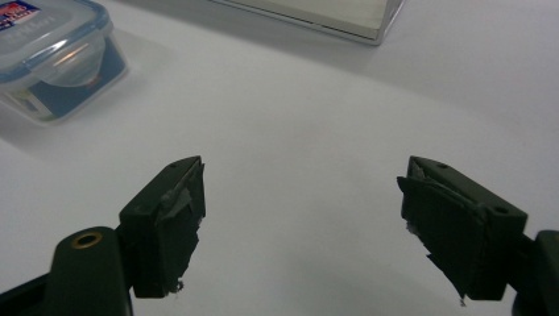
Taking depth into account, the spot at pixel (361, 90) and the spot at pixel (224, 161) are 12cm apart.
The distance between the lens and the spot at pixel (53, 124) is 21cm.
The distance between the lens and the spot at pixel (224, 161) is 19cm.
Measured point to point, the spot at pixel (19, 75) and the spot at pixel (364, 281) are 23cm apart.
The camera sees the spot at pixel (361, 90) at a depth of 22cm.
In this image, the depth of the spot at pixel (149, 236) is roughly 7cm.
The estimated distance from the spot at pixel (149, 236) to the spot at pixel (96, 29) is 19cm.
